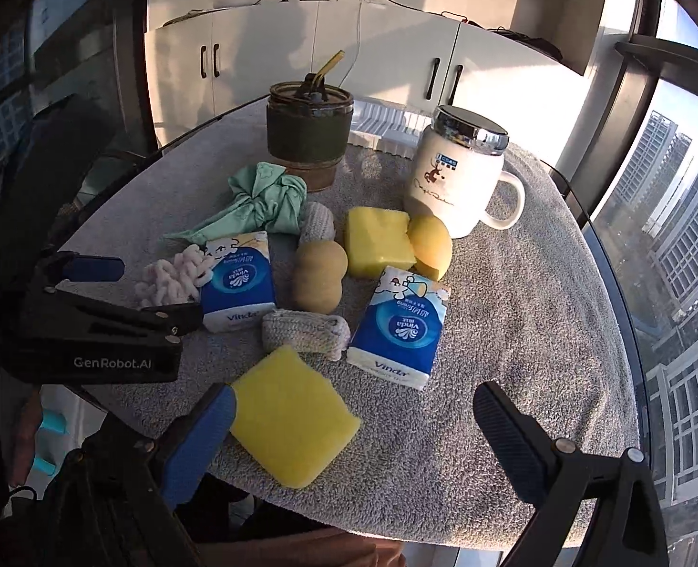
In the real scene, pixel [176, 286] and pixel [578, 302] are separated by 38.2cm, point to point.
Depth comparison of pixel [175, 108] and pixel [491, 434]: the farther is pixel [175, 108].
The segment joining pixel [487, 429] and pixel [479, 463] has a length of 9.4cm.
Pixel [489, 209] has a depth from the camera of 34.5cm.
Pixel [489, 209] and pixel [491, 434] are 32.9cm apart.
